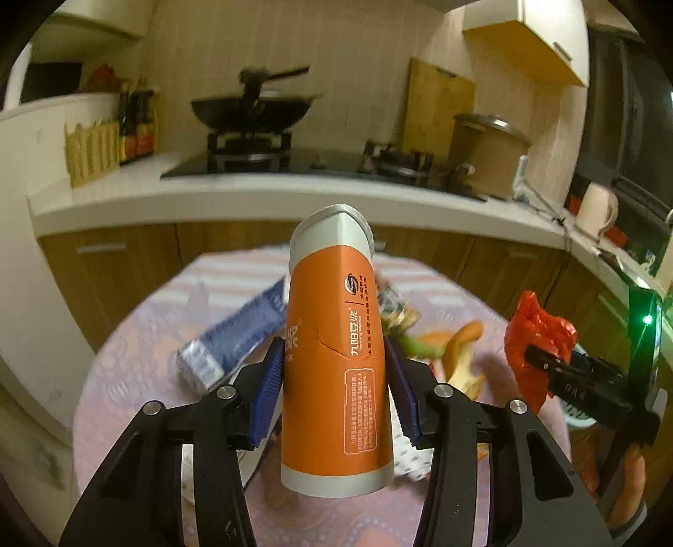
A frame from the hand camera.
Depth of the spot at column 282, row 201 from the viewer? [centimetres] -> 37 cm
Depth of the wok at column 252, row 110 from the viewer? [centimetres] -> 42 cm
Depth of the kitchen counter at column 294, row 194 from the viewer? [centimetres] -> 37 cm
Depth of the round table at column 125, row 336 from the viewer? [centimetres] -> 22 cm
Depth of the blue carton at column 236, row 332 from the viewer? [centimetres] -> 20 cm
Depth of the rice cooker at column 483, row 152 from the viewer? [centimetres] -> 58 cm
